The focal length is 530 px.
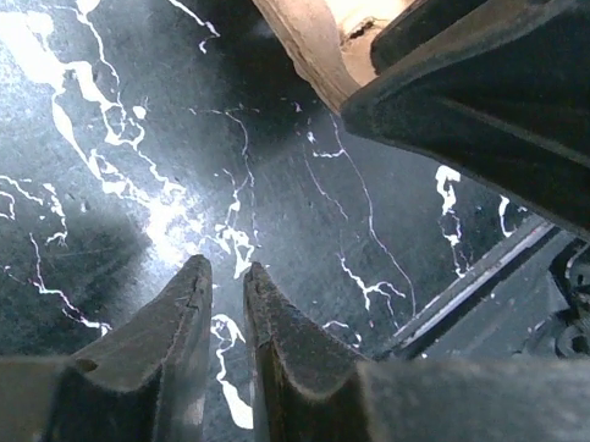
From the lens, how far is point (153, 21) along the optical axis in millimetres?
184

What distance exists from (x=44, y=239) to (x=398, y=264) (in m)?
0.16

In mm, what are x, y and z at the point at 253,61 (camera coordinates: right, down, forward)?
(-17, -63, 206)

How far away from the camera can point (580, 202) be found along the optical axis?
0.428ft

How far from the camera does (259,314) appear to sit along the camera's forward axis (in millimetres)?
105

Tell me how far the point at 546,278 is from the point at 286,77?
0.20m

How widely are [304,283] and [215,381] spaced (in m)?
0.06

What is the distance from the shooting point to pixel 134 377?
0.07 m

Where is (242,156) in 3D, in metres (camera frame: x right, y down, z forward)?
(-0.021, -0.025, 0.207)

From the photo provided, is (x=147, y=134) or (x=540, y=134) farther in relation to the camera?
(x=147, y=134)

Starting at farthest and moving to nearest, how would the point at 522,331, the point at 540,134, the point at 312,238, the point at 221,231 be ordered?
the point at 522,331 > the point at 312,238 > the point at 221,231 > the point at 540,134

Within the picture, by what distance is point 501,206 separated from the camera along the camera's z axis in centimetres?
29.0

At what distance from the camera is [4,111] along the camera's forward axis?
6.31 inches

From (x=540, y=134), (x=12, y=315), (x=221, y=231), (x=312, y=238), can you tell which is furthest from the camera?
(x=312, y=238)

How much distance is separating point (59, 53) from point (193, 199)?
70 millimetres

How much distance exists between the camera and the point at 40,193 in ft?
0.55

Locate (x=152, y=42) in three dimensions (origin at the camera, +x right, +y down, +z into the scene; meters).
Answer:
(-0.052, -0.065, 0.184)

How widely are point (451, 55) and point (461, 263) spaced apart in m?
0.18

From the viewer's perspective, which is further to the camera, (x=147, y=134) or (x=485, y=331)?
(x=485, y=331)

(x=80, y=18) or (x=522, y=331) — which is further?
(x=522, y=331)

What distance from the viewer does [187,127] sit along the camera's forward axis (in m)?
0.19

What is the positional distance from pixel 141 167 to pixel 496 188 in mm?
116

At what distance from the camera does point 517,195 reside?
0.452ft
